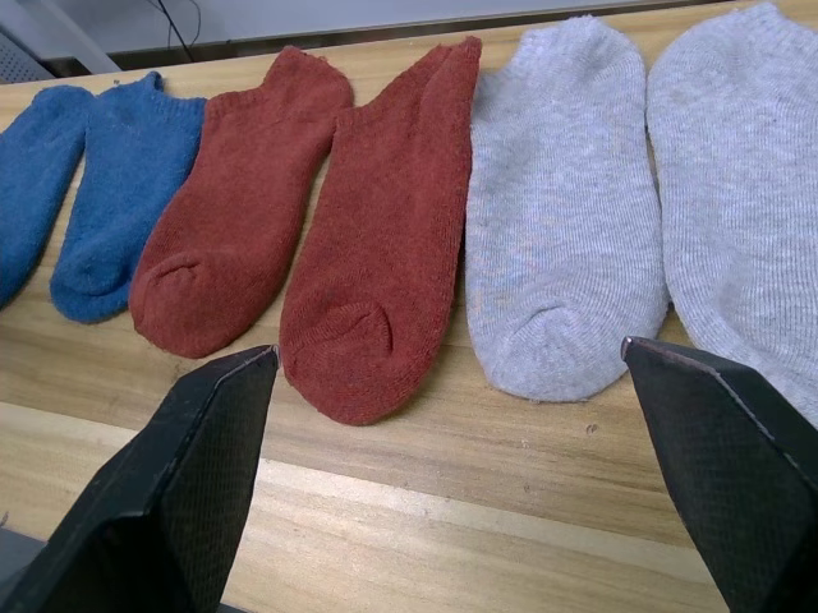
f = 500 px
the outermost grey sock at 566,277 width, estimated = 3 inches
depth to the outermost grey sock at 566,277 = 7 inches
